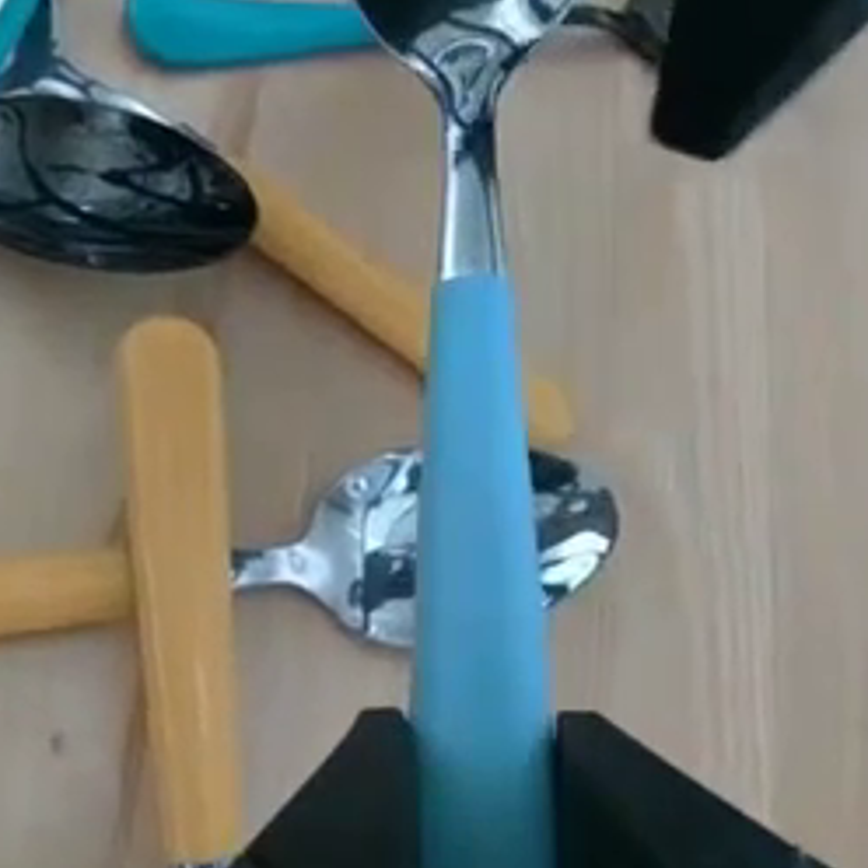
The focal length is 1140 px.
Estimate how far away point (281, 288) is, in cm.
23.9
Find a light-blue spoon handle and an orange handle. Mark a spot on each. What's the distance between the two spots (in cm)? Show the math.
Light-blue spoon handle: pixel (201, 29), depth ≈ 24.7 cm
Orange handle: pixel (169, 362), depth ≈ 20.3 cm
Offset across the image ≈ 8.0 cm
Depth offset = 24.7 - 20.3 = 4.4 cm
Straight-line distance = sqrt(offset across the image^2 + depth offset^2) = sqrt(8.0^2 + 4.4^2) = 9.1 cm
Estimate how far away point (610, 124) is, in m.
0.289
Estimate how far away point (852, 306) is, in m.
0.303
